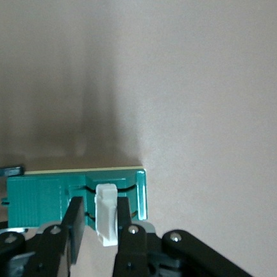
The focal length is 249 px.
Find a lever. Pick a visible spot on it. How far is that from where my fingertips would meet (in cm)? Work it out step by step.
Where the fingertips would meet: pixel (97, 214), depth ≈ 16.4 cm
Lever: pixel (106, 216), depth ≈ 14.2 cm
Forward = object depth - fingertip depth = 14.2 - 16.4 = -2.2 cm
Right of the fingertips ≈ 0.7 cm
Down from the fingertips ≈ -0.6 cm
Distance = √(forward² + right² + down²) = √((-2.2)² + 0.7² + (-0.6)²) = 2.4 cm
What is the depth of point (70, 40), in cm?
23.8
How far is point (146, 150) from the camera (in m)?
0.24
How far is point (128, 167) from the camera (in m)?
0.23
